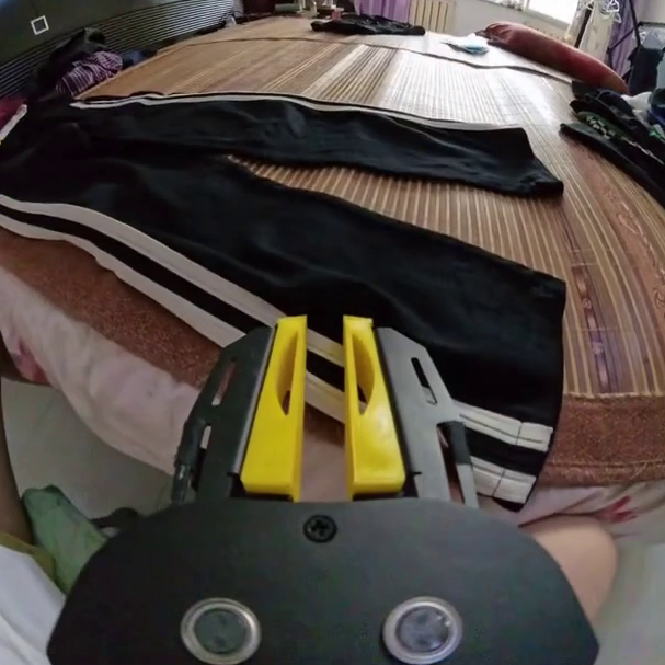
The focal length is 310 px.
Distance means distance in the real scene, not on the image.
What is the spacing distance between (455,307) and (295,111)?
40.7 centimetres

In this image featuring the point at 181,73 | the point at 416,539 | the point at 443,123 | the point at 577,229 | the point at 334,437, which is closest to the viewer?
the point at 416,539

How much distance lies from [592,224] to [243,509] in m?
0.44

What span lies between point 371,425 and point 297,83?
716 millimetres

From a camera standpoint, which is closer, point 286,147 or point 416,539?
point 416,539

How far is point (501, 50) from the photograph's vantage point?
90.5 centimetres

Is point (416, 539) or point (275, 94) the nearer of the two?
point (416, 539)

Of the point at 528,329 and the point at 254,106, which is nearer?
the point at 528,329

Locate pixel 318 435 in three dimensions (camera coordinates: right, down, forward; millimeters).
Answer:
(-9, 68, 202)

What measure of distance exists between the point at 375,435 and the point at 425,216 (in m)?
0.29

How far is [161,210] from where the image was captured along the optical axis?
281mm

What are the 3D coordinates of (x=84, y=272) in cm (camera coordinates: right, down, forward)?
(-25.0, -5.1, 24.8)

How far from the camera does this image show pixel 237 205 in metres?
0.30

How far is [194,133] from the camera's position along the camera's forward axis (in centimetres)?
37.8

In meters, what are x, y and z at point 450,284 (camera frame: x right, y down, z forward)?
(0.100, -0.038, 0.248)

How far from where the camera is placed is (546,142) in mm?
409

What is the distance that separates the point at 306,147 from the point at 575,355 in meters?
0.39

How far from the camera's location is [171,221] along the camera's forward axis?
274 mm

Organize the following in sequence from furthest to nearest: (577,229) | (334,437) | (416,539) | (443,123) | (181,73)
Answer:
(181,73) → (443,123) → (577,229) → (334,437) → (416,539)

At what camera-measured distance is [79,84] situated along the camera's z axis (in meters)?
0.58

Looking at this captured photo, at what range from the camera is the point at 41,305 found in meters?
0.24

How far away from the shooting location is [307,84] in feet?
1.71

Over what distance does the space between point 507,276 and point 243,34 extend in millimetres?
1539
